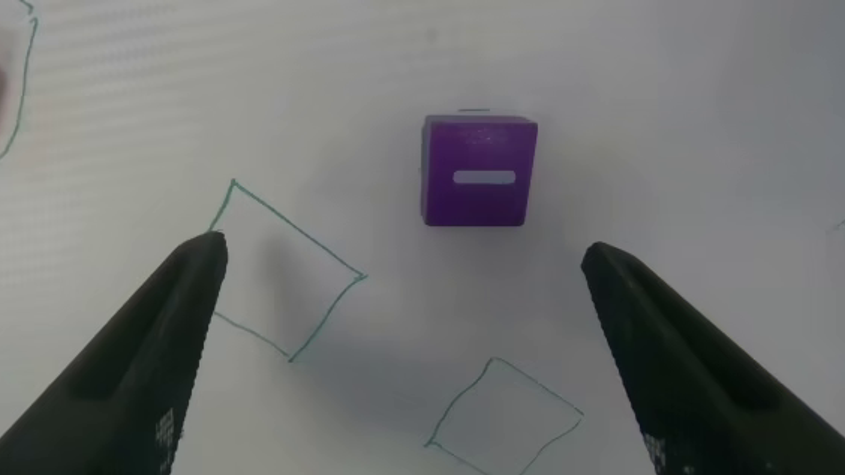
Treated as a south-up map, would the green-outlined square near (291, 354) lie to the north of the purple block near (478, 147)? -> yes
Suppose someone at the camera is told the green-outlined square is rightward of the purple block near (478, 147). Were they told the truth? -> no
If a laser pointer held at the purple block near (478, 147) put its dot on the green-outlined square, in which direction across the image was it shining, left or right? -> left
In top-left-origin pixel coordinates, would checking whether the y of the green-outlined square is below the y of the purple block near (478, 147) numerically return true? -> no
